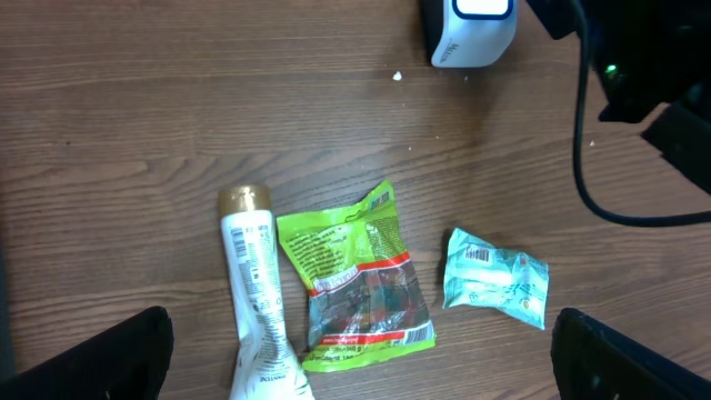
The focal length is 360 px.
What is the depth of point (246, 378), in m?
0.312
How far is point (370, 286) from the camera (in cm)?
34.7
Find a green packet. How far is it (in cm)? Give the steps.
Pixel: (371, 327)
Edge pixels: (328, 210), (373, 362)
Apparent size = sqrt((373 - 328)^2 + (362 - 210)^2) = 159 px
Actual size: about 15.3 cm
Depth = focal length * actual size / apparent size = 360 * 15.3 / 159 = 34.6 cm
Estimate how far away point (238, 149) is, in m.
0.377
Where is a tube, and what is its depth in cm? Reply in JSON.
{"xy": [270, 377], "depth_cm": 30.4}
